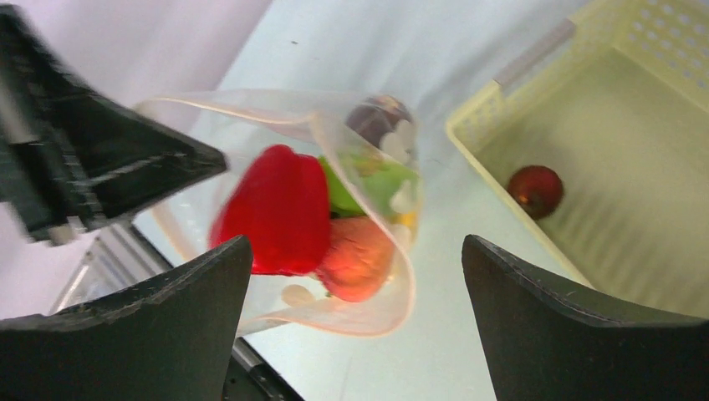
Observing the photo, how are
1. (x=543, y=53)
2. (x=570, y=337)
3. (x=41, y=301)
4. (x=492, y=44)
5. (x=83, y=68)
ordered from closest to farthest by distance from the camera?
(x=570, y=337) < (x=543, y=53) < (x=492, y=44) < (x=83, y=68) < (x=41, y=301)

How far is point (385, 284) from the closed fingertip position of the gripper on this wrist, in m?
0.115

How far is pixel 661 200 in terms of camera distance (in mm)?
322

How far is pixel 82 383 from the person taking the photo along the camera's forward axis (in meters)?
0.060

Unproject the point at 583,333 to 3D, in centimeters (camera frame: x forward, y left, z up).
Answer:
(7.0, -4.4, -2.6)

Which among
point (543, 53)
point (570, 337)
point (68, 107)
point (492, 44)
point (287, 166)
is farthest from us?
point (492, 44)

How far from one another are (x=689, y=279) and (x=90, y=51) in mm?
694

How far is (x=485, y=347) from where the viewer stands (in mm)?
123

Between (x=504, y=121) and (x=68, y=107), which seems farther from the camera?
(x=504, y=121)

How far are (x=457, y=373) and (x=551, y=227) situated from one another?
0.170m

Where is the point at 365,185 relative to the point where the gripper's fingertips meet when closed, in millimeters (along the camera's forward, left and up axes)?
(114, -7, 29)

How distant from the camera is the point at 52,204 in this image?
162 mm

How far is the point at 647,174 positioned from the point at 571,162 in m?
0.063

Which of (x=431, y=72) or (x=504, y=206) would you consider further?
(x=431, y=72)

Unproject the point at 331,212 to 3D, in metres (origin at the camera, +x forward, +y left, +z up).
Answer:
(0.257, 0.018, -0.008)

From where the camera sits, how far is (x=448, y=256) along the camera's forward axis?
383 mm

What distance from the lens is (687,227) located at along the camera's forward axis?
1.019 ft

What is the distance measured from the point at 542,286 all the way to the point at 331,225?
0.172 metres

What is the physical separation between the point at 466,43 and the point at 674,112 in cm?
22.1

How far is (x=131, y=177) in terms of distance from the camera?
19.3 centimetres

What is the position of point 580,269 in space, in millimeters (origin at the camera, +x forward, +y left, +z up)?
(333, -208, -63)

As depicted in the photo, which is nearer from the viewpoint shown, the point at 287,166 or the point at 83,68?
the point at 287,166

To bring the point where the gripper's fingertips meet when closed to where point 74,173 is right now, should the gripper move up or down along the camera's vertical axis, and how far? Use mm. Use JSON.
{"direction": "up", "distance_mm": 31}

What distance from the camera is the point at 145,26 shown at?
1.607ft

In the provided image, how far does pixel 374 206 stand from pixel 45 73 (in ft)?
0.617

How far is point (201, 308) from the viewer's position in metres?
0.101

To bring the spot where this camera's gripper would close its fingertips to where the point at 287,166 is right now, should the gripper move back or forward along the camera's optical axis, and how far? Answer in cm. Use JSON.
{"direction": "forward", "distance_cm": 8.7}
